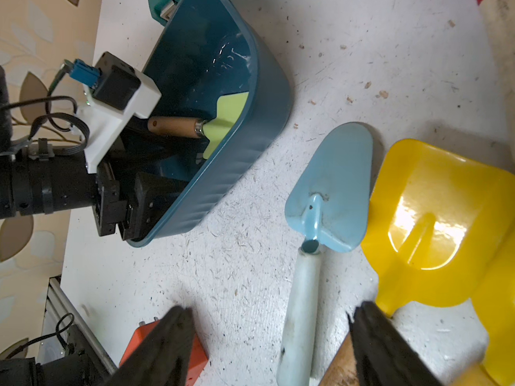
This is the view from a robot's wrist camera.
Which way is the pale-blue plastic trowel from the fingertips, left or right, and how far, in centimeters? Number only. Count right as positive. 4.3
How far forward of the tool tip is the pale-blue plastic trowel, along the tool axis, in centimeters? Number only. 9.6
